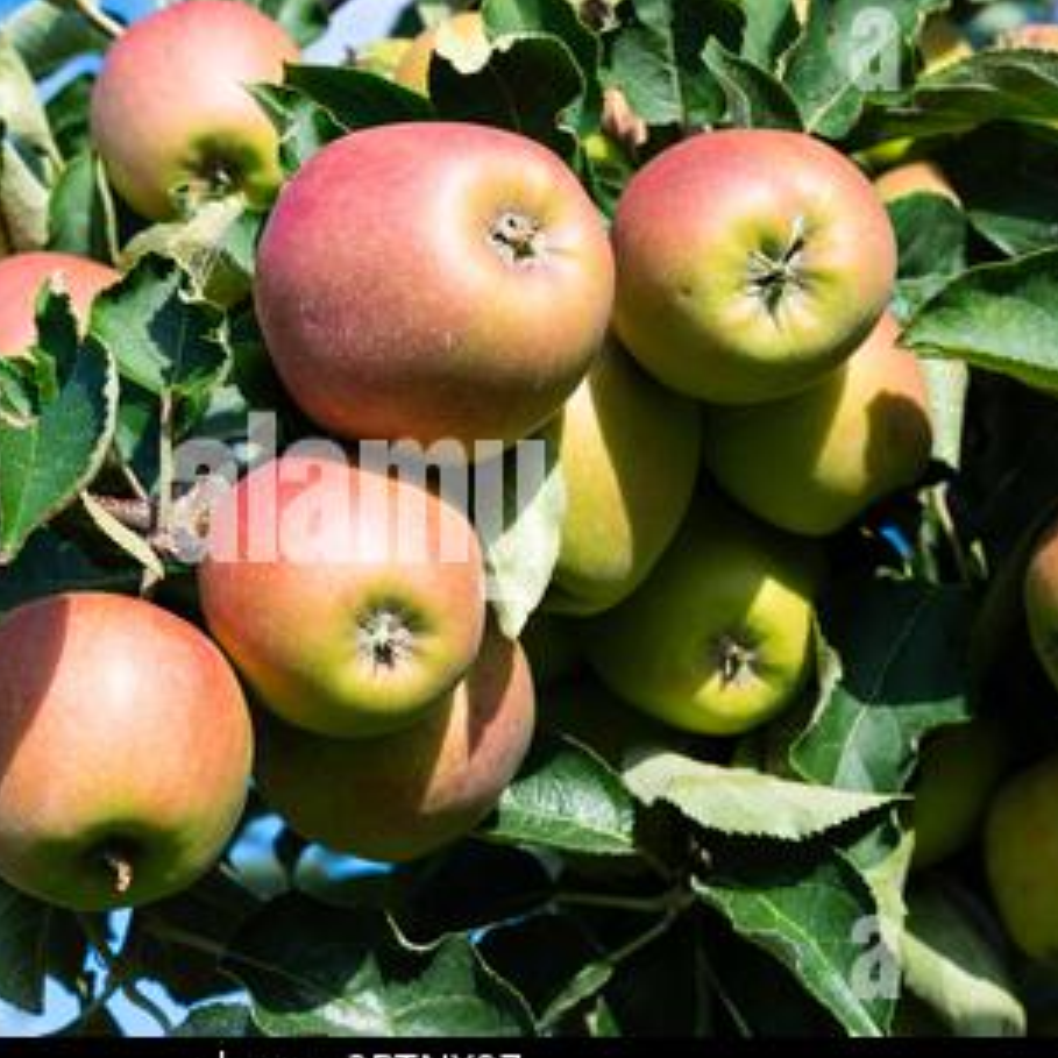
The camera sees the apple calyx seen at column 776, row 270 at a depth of 30.8 inches.
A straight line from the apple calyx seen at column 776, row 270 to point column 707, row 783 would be 5.2 inches long.
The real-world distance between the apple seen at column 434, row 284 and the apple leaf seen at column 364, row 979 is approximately 7.0 inches.
